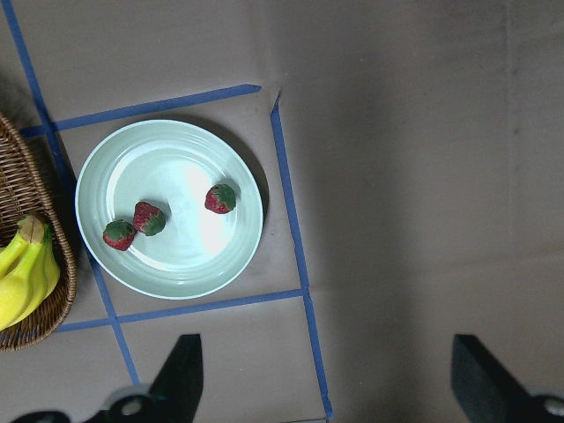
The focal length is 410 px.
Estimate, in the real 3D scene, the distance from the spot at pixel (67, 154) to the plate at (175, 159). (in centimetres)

11.7 cm

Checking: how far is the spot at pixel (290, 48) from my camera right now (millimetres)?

401 mm

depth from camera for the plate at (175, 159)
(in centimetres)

43.0 cm

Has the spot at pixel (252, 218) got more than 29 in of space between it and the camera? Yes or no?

No

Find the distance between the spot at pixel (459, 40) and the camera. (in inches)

15.7 in

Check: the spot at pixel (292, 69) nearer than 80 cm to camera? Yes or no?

Yes

